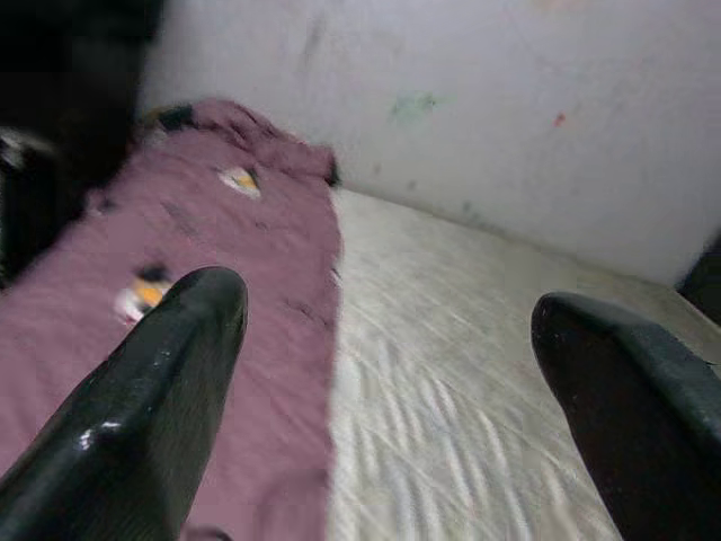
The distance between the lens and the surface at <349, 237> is 41.8 inches.
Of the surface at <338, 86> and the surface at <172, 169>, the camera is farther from the surface at <338, 86>.
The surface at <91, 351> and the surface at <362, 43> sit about 39.2 inches from each other.
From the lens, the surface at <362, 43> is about 46.4 inches away.
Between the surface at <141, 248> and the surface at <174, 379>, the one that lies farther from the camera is the surface at <141, 248>.
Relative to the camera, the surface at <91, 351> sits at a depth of 20.4 inches.
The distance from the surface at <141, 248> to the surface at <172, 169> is 11.7 inches.
